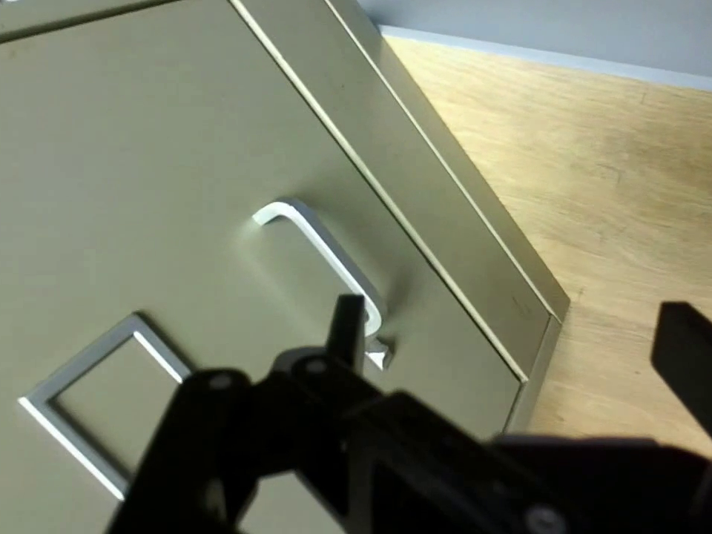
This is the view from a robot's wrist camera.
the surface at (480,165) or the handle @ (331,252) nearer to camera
The handle @ (331,252)

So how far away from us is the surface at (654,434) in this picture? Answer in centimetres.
Around 53 cm

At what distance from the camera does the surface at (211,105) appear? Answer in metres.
Around 0.31 m

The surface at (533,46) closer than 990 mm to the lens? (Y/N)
Y

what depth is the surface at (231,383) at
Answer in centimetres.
Around 11 cm

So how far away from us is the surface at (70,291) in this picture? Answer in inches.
Around 9 in

